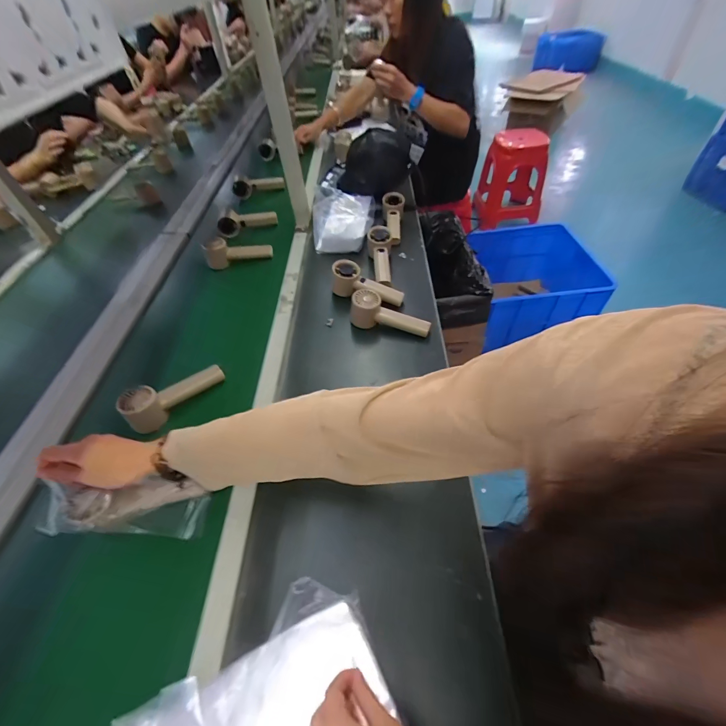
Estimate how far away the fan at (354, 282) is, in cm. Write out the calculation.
Endpoints: (332, 281), (404, 294)
Physical span ~ 15.5 cm
Span in the image = sqrt((404 - 332)**2 + (294 - 281)**2) = 73 px
Focal length ~ 340 px
Distance from the camera = focal length * physical span / span in the image = 340 * 15.5 / 73 = 72.2 cm
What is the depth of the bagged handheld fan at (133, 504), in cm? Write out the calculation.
Endpoints: (47, 504), (206, 509)
Physical span ~ 20.6 cm
Span in the image = sqrt((206 - 47)**2 + (509 - 504)**2) = 159 px
Distance from the camera = focal length * physical span / span in the image = 340 * 20.6 / 159 = 44.1 cm
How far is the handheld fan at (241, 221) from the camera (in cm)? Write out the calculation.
Endpoints: (217, 228), (275, 212)
Physical span ~ 16.3 cm
Span in the image = sqrt((275 - 217)**2 + (228 - 212)**2) = 60 px
Distance from the camera = focal length * physical span / span in the image = 340 * 16.3 / 60 = 92.4 cm
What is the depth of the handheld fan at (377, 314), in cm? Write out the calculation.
Endpoints: (350, 313), (431, 324)
Physical span ~ 16.3 cm
Span in the image = sqrt((431 - 350)**2 + (324 - 313)**2) = 82 px
Distance from the camera = focal length * physical span / span in the image = 340 * 16.3 / 82 = 67.6 cm
